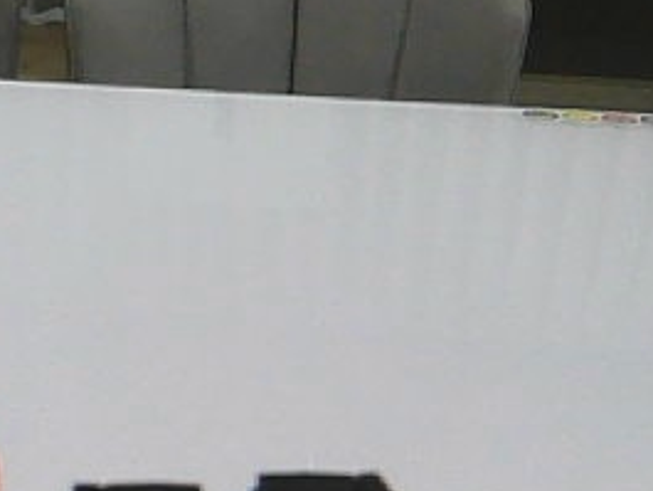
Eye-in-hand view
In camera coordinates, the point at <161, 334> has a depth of 55 cm.
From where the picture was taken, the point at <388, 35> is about 130 cm away.
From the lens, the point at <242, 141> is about 81 cm away.
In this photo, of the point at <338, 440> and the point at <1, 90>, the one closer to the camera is the point at <338, 440>.
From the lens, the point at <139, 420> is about 49 cm away.
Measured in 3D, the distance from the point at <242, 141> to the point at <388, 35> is 52 cm.
